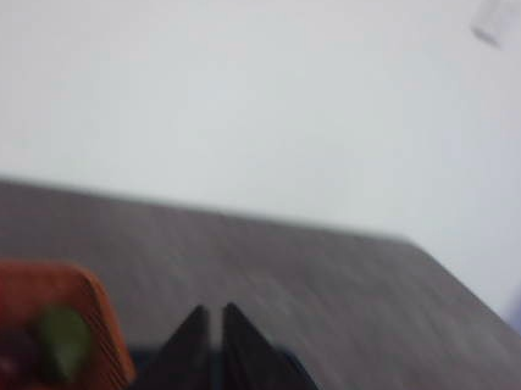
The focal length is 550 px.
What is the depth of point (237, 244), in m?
0.937
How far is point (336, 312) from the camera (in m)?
0.869
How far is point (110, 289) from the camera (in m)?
0.692
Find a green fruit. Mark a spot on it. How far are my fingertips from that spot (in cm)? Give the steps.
Where the fingertips would meet: pixel (221, 321), depth ≈ 12.3 cm
Green fruit: pixel (62, 333), depth ≈ 50.2 cm
Ahead = object depth − fingertip depth = 50.2 − 12.3 = 37.9 cm
Right of the fingertips ≈ -14.0 cm
Down from the fingertips ≈ 10.2 cm
Straight-line distance = √(ahead² + right² + down²) = √(37.9² + (-14.0)² + 10.2²) = 41.7 cm
